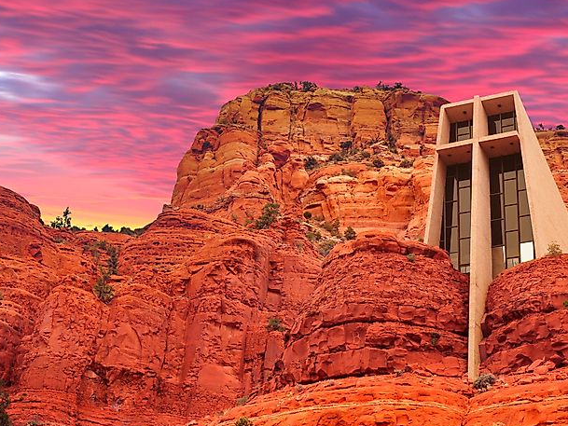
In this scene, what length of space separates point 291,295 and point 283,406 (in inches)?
1180

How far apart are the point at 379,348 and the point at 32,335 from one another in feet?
93.2

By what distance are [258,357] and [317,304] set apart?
18213 mm

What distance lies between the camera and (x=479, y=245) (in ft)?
140

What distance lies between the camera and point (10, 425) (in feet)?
164

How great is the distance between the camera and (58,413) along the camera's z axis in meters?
52.2

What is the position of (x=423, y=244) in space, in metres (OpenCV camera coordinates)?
(6.01, 1.36, 41.23)

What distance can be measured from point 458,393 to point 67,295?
105ft

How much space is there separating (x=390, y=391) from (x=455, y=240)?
54.5 ft

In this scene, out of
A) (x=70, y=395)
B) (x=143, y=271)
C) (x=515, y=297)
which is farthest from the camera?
(x=143, y=271)

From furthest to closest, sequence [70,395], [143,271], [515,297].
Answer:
[143,271], [70,395], [515,297]

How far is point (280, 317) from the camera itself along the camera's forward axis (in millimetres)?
61091

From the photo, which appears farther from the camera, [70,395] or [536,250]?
[70,395]

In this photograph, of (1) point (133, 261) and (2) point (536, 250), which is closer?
(2) point (536, 250)

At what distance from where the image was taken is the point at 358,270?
1546 inches

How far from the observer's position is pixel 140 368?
5621 cm

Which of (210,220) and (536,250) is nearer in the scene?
(536,250)

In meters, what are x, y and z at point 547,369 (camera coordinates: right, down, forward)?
(9.07, 5.39, 32.77)

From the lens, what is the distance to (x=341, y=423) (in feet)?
101

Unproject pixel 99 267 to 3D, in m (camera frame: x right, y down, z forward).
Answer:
(-14.27, 4.19, 74.63)

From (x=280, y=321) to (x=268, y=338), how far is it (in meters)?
2.59

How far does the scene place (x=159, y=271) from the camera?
212 ft

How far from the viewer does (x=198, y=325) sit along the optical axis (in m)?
59.1
